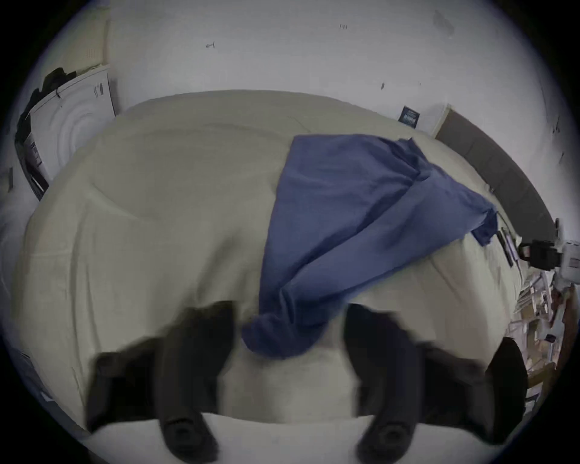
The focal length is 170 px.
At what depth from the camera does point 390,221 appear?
0.564ft

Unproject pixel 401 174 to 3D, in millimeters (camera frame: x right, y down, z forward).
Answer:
(188, -98, 240)

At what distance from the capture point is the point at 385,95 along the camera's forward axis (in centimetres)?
72.8

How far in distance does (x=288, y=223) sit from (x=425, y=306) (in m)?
0.17

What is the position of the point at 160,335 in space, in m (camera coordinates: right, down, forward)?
(-0.095, 0.075, 0.087)

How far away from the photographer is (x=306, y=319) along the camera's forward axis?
11.2 centimetres

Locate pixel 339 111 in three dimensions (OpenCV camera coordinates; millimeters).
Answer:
(174, -430, 493)

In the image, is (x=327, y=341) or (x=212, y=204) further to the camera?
(x=212, y=204)

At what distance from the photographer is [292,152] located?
0.753ft

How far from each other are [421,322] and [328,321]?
0.345 feet

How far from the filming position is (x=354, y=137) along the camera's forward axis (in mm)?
271

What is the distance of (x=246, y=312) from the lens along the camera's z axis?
11.1cm

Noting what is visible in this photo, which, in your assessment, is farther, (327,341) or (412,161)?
(412,161)

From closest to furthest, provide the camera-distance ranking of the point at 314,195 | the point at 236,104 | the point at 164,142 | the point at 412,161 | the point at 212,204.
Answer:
the point at 212,204
the point at 314,195
the point at 164,142
the point at 412,161
the point at 236,104

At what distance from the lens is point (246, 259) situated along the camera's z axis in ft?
0.44

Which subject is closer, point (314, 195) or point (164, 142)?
point (314, 195)

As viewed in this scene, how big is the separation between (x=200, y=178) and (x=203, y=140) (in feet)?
0.35

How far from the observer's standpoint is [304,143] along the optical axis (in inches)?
9.72

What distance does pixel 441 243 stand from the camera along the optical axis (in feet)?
0.57

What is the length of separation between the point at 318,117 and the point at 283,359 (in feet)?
1.63

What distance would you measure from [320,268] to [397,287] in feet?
0.29

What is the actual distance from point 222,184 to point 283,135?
0.16 m

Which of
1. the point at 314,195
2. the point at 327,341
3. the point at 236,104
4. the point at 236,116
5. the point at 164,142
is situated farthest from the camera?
the point at 236,104
